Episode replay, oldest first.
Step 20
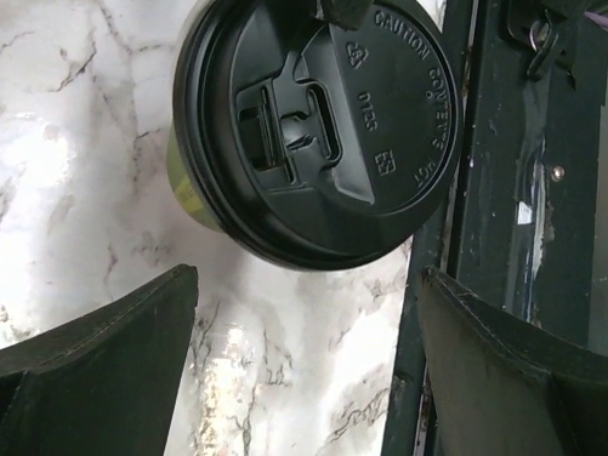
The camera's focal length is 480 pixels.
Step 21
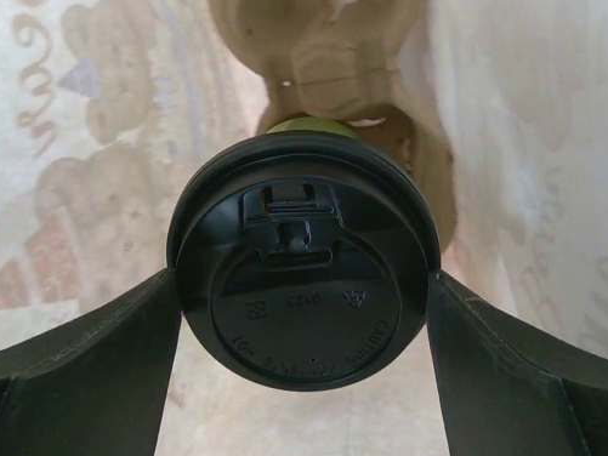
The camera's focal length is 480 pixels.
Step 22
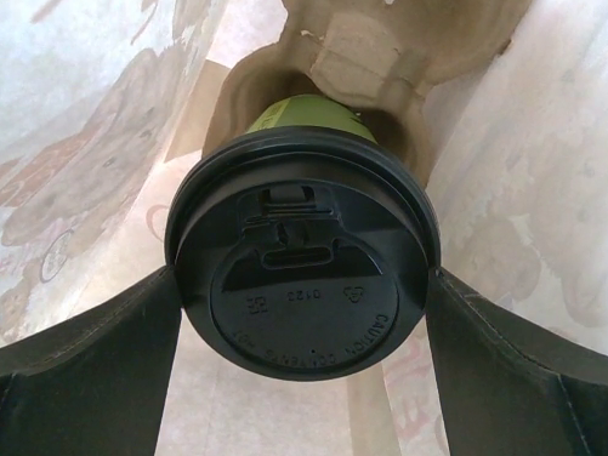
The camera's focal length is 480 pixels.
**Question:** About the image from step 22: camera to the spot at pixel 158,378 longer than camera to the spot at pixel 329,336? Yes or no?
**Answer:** No.

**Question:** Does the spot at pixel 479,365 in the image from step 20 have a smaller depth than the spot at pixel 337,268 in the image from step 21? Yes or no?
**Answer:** Yes.

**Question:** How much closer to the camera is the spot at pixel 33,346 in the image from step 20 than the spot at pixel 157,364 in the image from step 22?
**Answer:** 0.033 meters.

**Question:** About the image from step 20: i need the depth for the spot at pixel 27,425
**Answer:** 0.069 meters.

